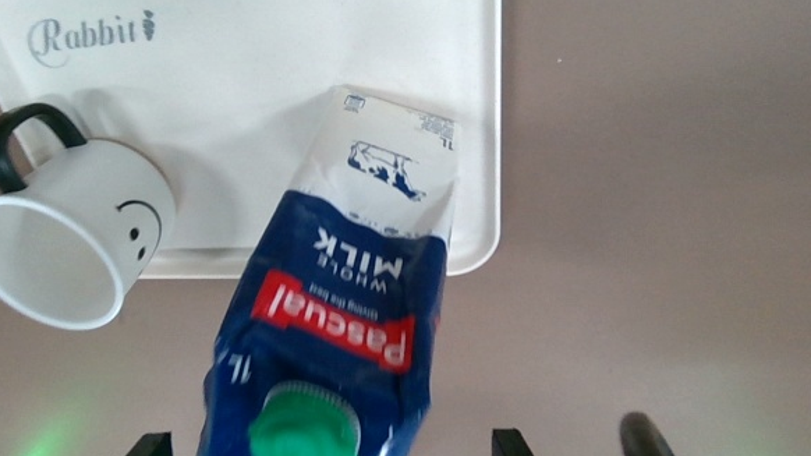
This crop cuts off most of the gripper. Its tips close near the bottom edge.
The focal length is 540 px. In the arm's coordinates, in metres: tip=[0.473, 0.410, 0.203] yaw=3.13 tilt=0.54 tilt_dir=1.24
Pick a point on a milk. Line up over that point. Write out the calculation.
Milk: at (337, 324)
Going straight down, the gripper lands at: (333, 438)
Gap right in the image ≈ -0.006 m
Gap up in the image ≈ 0.014 m
Image right, in the arm's axes = (cos(yaw), sin(yaw)) = (cos(3.13), sin(3.13)) = (-1.000, 0.012)
Image up, in the arm's axes = (-sin(yaw), cos(yaw)) = (-0.012, -1.000)
Move = gap right × image right + gap up × image up = -0.006 × (-1.000, 0.012) + 0.014 × (-0.012, -1.000) = (0.006, -0.014) m
New position = tip + move = (0.473, 0.410) + (0.006, -0.014) = (0.479, 0.396) m
Distance to move = √(0.006² + (-0.014)²) = 0.015 m
Lined up to begin with (within 0.02 m)? 0.015 < 0.02, so yes
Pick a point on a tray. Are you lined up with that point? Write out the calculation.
Tray: at (268, 17)
Going straight down, the gripper lands at: (333, 438)
Gap right in the image ≈ -0.079 m
Gap up in the image ≈ 0.073 m
Image right, in the arm's axes = (cos(yaw), sin(yaw)) = (cos(3.13), sin(3.13)) = (-1.000, 0.012)
Image up, in the arm's axes = (-sin(yaw), cos(yaw)) = (-0.012, -1.000)
Move = gap right × image right + gap up × image up = -0.079 × (-1.000, 0.012) + 0.073 × (-0.012, -1.000) = (0.078, -0.074) m
New position = tip + move = (0.473, 0.410) + (0.078, -0.074) = (0.551, 0.336) m
Distance to move = √(0.078² + (-0.074)²) = 0.108 m
Lined up (within 0.02 m)? 0.108 ≥ 0.02, so no
